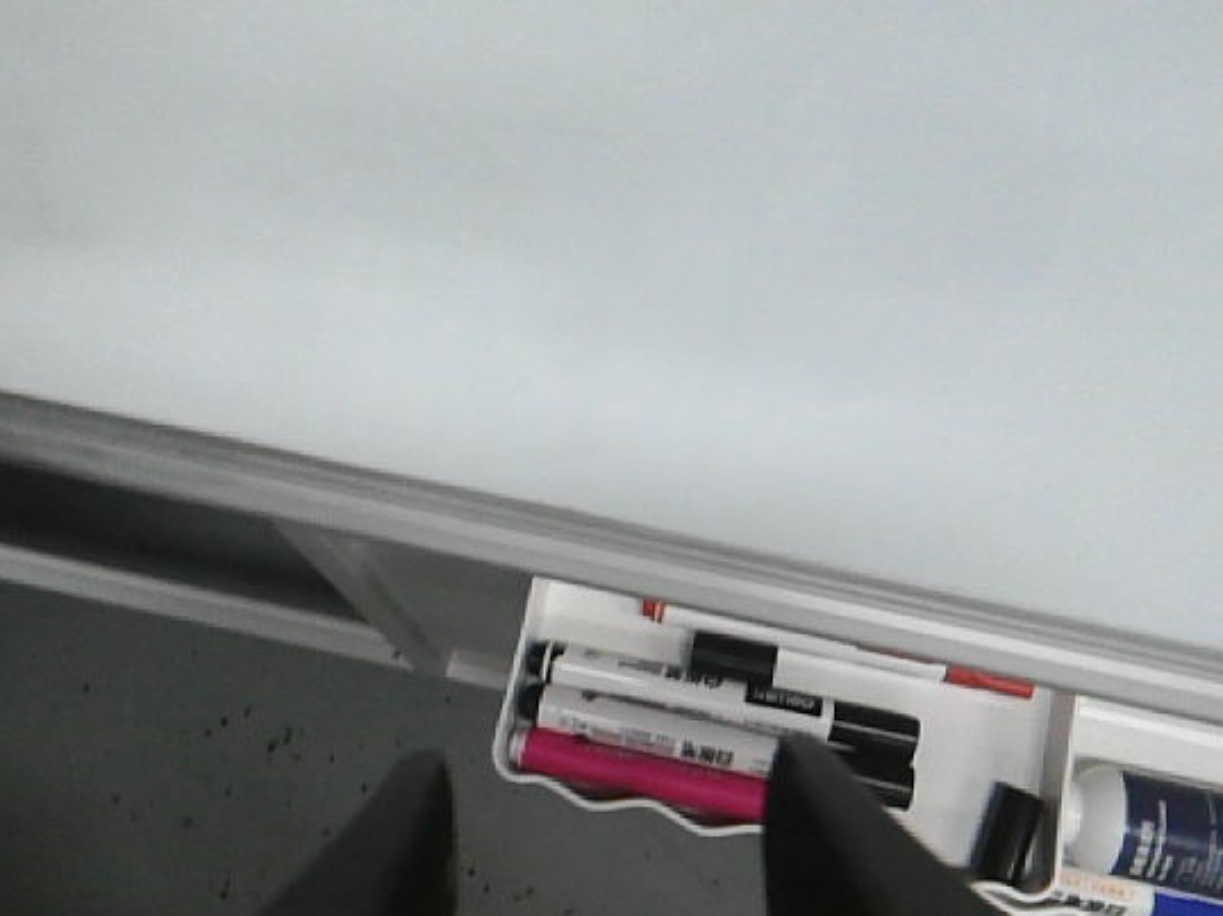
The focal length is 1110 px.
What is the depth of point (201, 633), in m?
1.15
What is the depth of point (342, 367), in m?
0.26
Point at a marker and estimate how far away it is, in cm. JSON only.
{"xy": [771, 710], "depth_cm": 40.8}
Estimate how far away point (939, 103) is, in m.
0.20
